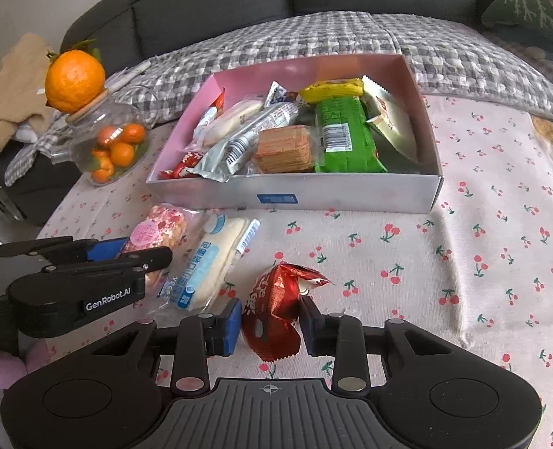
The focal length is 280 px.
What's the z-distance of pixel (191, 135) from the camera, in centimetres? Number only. 30
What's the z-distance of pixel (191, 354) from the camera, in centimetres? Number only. 7
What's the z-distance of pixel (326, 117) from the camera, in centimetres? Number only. 22
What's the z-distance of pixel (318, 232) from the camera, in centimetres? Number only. 21
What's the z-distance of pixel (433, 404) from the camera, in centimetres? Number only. 4
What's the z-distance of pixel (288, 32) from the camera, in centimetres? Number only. 44
